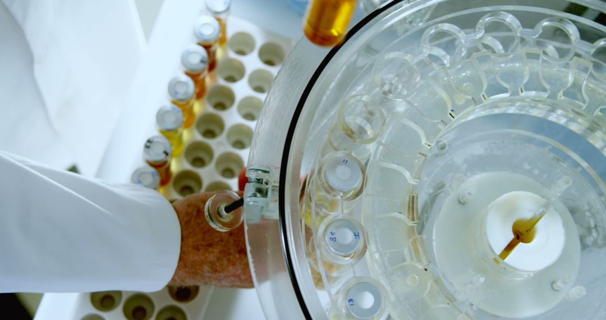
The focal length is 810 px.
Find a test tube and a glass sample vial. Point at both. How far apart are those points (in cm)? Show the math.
Test tube: pixel (207, 37), depth: about 63.4 cm
Glass sample vial: pixel (336, 247), depth: about 45.4 cm
Difference across the image: about 17.2 cm
Depth difference = 63.4 - 45.4 = 18.0 cm
Distance = sqrt(difference across the image^2 + depth difference^2) = sqrt(17.2^2 + 18.0^2) = 24.9 cm
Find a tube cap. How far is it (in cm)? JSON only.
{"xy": [343, 237], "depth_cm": 45.7}
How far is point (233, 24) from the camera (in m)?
0.69
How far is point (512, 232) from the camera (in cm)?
47.7
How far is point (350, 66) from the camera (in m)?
0.51
